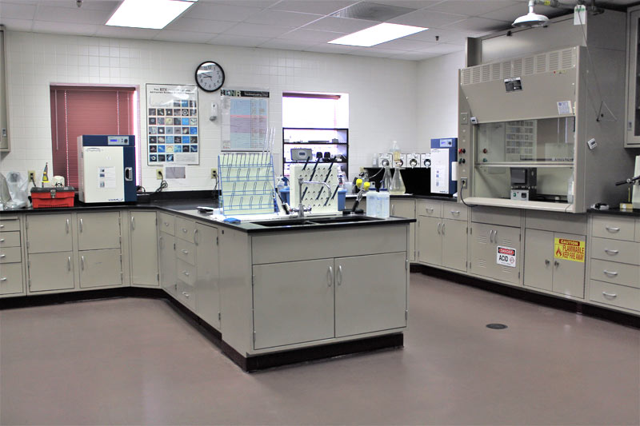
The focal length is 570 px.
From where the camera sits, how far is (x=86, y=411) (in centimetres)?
304

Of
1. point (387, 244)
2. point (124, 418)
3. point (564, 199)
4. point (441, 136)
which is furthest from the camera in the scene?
point (441, 136)

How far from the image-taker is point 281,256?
3.57 m

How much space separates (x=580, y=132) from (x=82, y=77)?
4.91 metres

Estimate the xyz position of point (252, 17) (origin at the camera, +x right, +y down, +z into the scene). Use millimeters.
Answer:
(-644, -1859, 5441)

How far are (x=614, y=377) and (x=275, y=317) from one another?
2085 millimetres

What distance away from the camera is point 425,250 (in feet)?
21.3

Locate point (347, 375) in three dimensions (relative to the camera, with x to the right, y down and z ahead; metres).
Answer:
(0.17, 1.00, 3.50)

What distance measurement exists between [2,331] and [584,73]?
508cm

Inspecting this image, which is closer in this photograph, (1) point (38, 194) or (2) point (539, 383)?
(2) point (539, 383)

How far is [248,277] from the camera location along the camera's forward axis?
3.48m

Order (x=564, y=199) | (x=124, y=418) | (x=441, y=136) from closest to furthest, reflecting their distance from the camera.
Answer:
(x=124, y=418), (x=564, y=199), (x=441, y=136)

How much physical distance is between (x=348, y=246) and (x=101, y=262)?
2.89m

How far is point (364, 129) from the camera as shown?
24.8 feet

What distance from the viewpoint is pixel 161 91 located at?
6391mm

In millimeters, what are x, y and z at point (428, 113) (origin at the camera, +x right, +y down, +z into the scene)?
(1460, -1347, 7699)

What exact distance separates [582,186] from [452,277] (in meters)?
1.94

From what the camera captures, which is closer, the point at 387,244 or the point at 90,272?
the point at 387,244

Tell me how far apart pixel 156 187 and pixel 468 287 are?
3582 millimetres

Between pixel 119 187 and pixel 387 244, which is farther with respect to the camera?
pixel 119 187

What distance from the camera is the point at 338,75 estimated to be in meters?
7.35

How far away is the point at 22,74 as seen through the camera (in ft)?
19.1

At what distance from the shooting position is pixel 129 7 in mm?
5094
